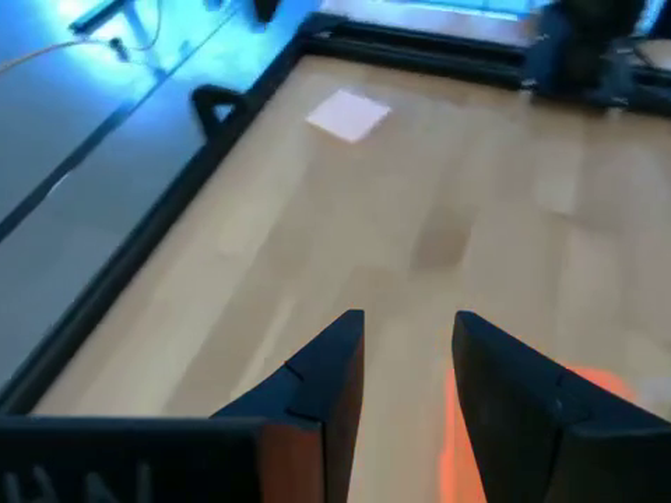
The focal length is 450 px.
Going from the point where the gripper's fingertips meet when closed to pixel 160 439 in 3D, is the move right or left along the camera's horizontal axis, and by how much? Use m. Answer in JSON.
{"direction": "left", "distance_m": 0.032}

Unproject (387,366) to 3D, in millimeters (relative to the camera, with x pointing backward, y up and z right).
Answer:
(-367, -94, 43)

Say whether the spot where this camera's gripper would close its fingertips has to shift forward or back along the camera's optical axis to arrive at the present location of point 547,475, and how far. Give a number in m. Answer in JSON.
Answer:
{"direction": "back", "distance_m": 0.049}

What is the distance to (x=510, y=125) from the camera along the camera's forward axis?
0.526m

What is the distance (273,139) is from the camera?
21.42 inches

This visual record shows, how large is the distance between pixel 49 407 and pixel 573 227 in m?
0.490

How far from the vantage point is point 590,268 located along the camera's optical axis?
40.1 centimetres

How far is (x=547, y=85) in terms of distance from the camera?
53.1 centimetres

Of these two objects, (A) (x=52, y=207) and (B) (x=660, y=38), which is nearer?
(B) (x=660, y=38)

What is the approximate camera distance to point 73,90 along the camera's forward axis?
2.115 m

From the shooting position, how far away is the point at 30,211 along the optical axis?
169.4 cm

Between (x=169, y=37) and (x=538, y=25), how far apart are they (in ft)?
7.181

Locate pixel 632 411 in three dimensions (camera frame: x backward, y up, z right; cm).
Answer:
(-5.8, -2.2, 4.1)

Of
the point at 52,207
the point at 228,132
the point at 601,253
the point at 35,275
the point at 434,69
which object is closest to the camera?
the point at 601,253

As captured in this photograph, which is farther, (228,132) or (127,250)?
(228,132)

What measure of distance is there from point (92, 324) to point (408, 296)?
28.0cm

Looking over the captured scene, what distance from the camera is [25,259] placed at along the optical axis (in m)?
1.556

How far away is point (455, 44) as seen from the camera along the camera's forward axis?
60.2cm

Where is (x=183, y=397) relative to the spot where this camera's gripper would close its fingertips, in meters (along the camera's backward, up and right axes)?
(-0.260, -0.096, -0.138)

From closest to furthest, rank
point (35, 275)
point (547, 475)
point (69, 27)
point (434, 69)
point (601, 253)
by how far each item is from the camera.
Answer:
point (547, 475), point (601, 253), point (434, 69), point (35, 275), point (69, 27)

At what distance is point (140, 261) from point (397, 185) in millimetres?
269

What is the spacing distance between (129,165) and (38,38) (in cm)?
120.1

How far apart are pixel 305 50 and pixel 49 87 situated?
2.007m

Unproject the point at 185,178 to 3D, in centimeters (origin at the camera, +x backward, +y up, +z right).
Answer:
(-49.6, 7.8, -15.9)

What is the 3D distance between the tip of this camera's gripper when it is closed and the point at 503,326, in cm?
30.0

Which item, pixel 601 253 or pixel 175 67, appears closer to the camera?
pixel 601 253

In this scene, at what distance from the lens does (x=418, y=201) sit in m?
0.467
